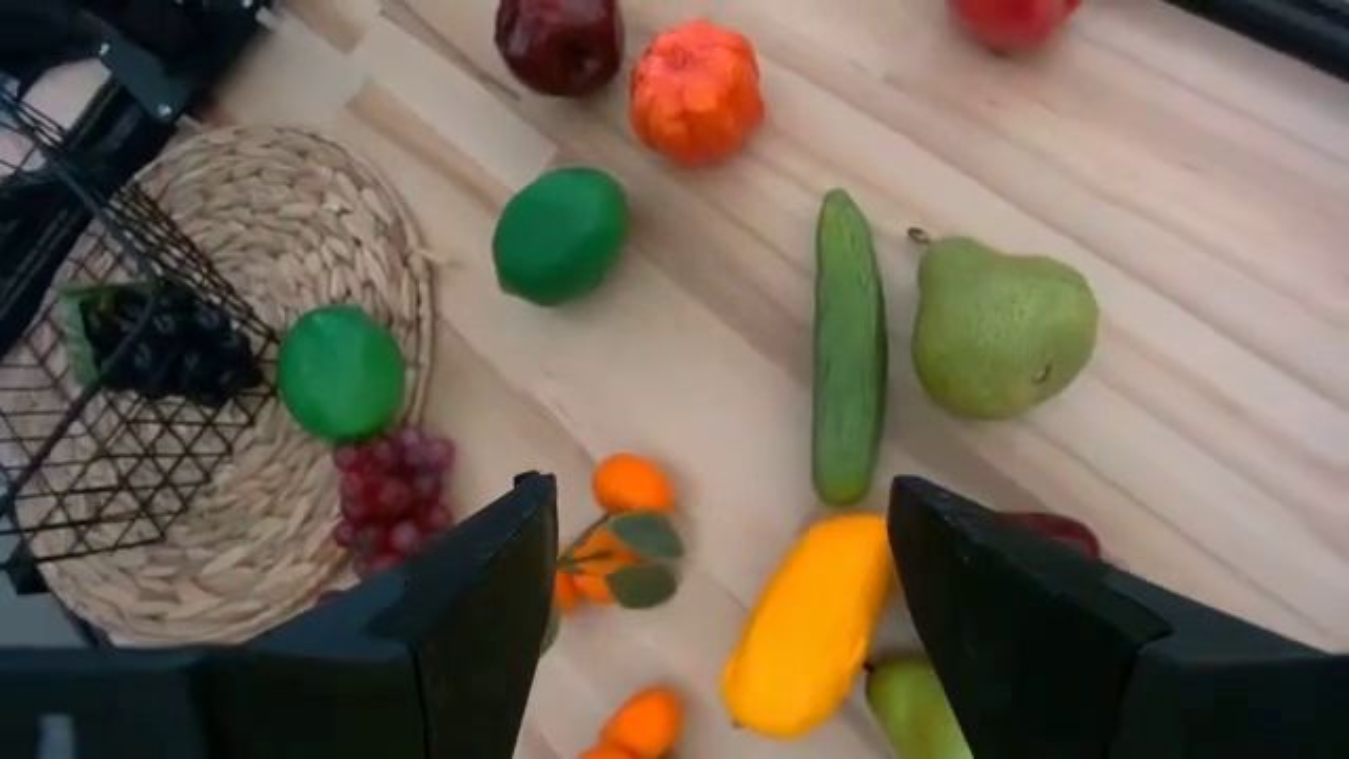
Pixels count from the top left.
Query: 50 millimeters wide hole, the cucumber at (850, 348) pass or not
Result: yes
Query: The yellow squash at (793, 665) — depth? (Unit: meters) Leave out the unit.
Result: 0.306
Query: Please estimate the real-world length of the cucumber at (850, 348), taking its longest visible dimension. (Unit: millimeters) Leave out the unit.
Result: 157
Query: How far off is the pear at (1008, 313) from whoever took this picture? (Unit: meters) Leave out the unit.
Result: 0.288
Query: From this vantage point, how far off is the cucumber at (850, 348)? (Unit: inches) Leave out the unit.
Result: 13.4
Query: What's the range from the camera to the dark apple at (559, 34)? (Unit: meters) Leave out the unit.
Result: 0.387
